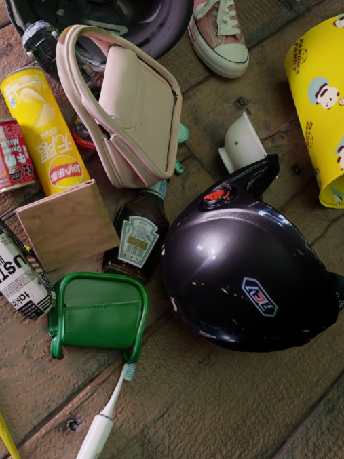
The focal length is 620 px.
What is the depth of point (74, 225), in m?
0.83
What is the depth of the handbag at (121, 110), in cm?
86.4
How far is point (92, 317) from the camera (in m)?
0.80
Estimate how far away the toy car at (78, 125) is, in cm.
94.2
